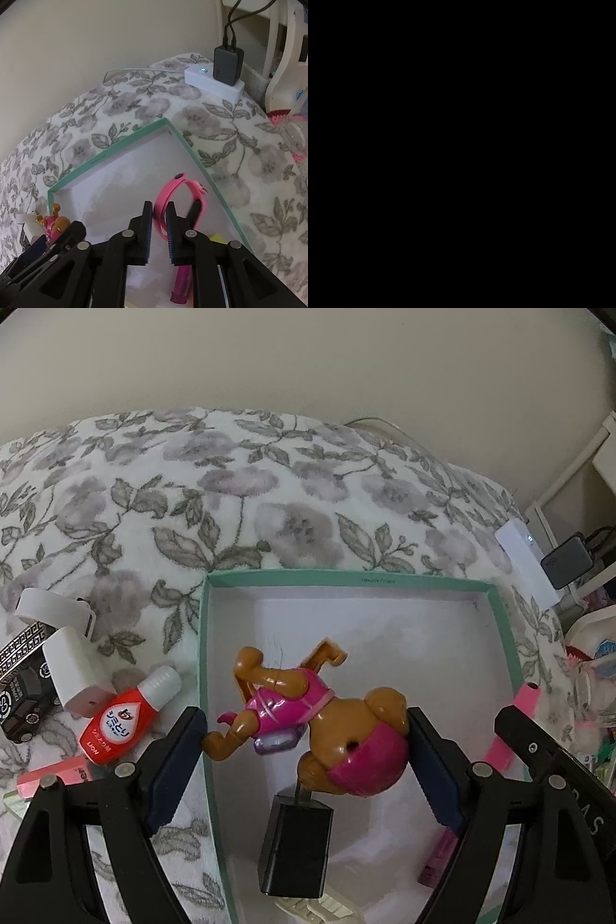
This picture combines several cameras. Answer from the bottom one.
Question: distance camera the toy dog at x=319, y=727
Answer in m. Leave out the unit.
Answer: 0.096

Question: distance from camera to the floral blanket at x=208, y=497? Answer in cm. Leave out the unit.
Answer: 22.0

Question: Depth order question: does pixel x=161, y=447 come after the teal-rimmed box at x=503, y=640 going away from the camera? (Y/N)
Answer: Y

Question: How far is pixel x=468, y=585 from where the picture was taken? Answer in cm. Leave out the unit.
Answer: 21.2

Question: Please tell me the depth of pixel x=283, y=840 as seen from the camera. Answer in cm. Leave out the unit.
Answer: 10.3

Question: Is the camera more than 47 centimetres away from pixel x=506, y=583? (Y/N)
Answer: N

